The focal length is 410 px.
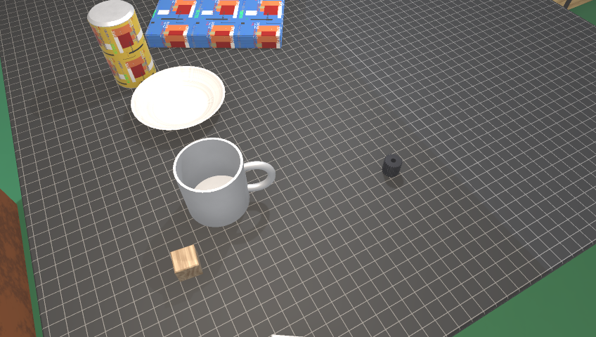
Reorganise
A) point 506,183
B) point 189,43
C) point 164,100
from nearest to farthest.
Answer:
point 506,183, point 164,100, point 189,43

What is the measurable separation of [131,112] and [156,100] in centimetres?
4.2

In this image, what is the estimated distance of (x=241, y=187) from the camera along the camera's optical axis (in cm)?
48.2

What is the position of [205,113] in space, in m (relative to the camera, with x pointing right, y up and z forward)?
(-0.141, 0.084, 0.619)

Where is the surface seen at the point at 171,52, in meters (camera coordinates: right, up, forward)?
(-0.226, 0.207, 0.723)

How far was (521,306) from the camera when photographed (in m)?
1.16

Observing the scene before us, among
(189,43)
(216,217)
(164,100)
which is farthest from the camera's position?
(189,43)

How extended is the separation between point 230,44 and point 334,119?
0.25 metres

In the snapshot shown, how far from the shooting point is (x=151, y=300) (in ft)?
1.49

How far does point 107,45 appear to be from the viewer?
0.60 meters

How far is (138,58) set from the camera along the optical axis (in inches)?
24.67

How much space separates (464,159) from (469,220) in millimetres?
99

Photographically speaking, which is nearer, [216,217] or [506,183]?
[216,217]

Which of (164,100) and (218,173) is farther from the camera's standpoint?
(164,100)

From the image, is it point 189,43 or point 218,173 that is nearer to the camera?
point 218,173

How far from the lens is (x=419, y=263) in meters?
0.48

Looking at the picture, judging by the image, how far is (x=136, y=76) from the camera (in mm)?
646

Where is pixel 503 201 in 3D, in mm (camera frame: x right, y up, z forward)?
(269, -43, 531)

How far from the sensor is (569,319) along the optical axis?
1.13 m

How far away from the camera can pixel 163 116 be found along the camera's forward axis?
62.1cm

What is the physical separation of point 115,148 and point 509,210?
547mm

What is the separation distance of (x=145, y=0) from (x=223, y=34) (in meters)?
0.24

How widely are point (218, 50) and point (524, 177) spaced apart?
53.3 centimetres
